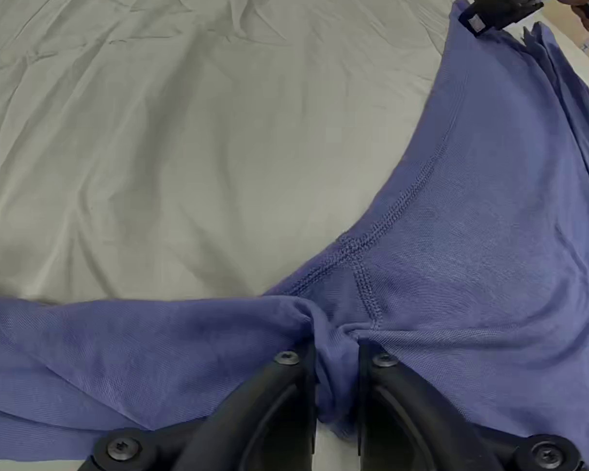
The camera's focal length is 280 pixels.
Out of point 281,63 and point 484,335, which one is the farther away? Point 281,63.
Guess how far point 493,186 is from the lens. Approximately 13.1cm.
Find the depth of point 427,143. Approximately 13.1cm.
